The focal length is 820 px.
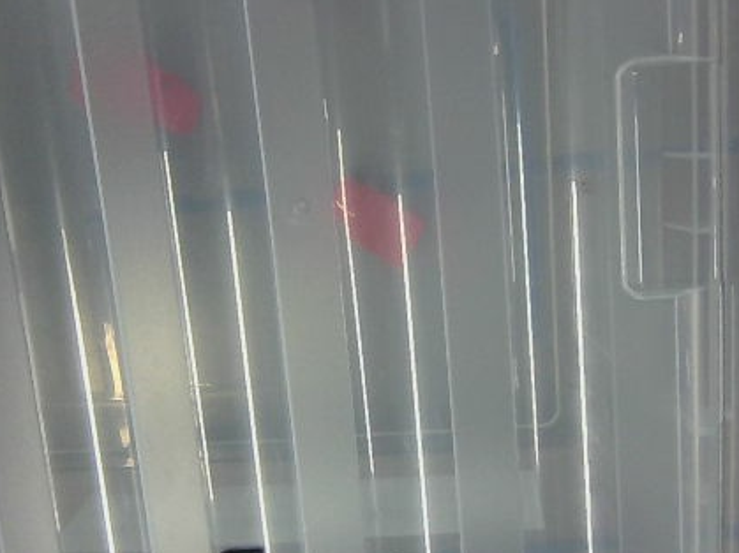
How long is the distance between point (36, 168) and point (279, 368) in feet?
0.378

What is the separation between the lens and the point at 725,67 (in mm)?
274

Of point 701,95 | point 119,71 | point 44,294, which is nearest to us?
point 701,95

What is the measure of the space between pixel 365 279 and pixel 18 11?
15.5 cm

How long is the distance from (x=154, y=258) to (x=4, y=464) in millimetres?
106

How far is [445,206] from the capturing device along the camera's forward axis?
29.7 centimetres

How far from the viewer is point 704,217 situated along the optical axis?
285mm

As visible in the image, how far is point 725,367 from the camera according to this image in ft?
0.963

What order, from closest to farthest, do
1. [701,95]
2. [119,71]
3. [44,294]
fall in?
[701,95]
[119,71]
[44,294]

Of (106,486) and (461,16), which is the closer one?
(461,16)

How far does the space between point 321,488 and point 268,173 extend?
0.406 ft

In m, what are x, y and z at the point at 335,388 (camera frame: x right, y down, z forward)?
(-0.013, 0.043, 0.315)

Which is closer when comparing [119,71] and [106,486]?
[119,71]

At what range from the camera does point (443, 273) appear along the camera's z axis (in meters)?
0.302

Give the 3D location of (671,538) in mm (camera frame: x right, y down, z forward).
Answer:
(118, 103, 313)

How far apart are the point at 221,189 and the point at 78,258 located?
0.061 metres

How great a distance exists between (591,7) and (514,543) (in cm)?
20.4

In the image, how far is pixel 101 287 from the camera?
318 millimetres

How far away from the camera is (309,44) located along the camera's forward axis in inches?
11.47

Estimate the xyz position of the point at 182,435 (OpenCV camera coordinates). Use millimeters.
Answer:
(-72, 62, 326)

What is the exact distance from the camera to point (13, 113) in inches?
12.20

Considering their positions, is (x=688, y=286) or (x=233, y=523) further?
(x=233, y=523)

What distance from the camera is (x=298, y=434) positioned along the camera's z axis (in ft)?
1.051
